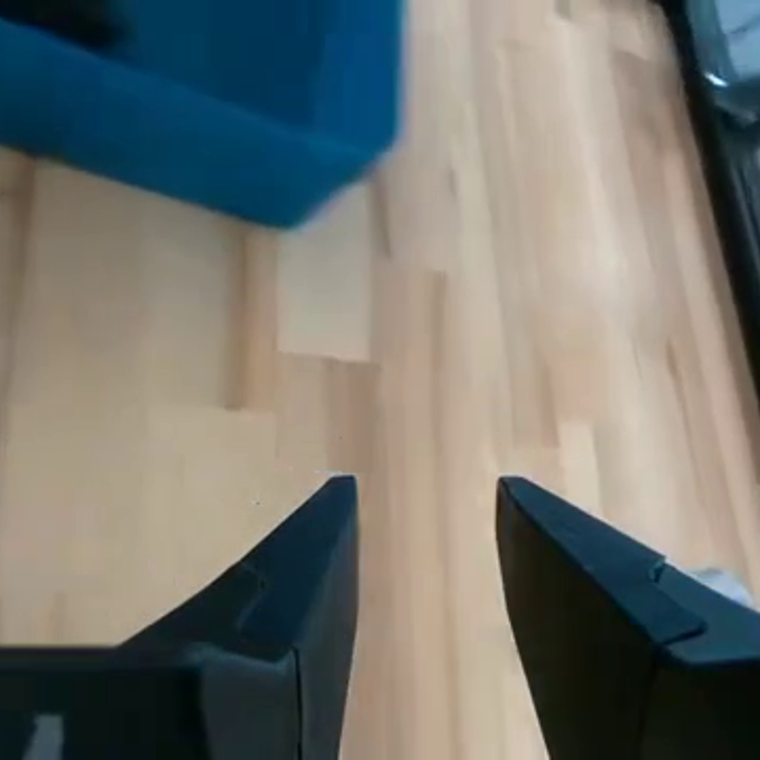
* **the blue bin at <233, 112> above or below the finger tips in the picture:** above
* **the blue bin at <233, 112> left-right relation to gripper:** left
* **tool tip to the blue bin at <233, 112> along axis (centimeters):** 14
